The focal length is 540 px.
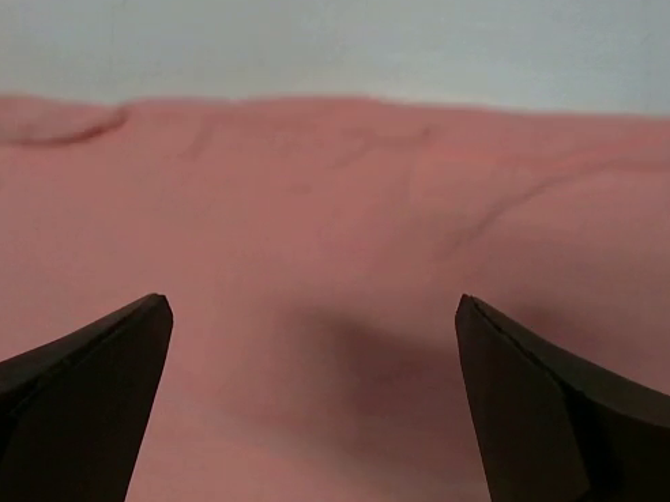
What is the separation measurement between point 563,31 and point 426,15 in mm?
55

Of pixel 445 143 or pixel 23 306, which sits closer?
pixel 445 143

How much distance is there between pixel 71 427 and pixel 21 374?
1.4cm

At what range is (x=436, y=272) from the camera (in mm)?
227

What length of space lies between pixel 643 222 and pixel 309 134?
5.58 inches

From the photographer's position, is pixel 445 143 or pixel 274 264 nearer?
pixel 445 143

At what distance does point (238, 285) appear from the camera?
0.831 feet

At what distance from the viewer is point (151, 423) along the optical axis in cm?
26.9

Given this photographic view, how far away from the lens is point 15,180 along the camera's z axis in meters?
0.29

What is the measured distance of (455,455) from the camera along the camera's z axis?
22.7 cm

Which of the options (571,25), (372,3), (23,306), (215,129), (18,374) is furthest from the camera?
(23,306)

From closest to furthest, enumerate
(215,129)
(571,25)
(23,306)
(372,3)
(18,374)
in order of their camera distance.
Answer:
(18,374)
(571,25)
(372,3)
(215,129)
(23,306)

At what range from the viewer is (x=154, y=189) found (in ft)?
0.87

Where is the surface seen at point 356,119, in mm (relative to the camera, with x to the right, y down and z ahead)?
(9, -58, 235)

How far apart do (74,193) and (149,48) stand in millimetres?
85

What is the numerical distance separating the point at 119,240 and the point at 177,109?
0.239ft

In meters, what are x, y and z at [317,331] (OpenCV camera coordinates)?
(-0.008, 0.036, 0.243)

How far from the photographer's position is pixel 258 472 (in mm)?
253

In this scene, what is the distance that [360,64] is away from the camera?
0.23m

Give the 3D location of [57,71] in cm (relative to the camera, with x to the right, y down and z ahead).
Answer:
(-14.7, -9.5, 28.0)

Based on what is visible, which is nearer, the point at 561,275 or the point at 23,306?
the point at 561,275

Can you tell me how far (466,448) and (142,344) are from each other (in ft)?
0.51

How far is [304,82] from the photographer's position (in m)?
0.24
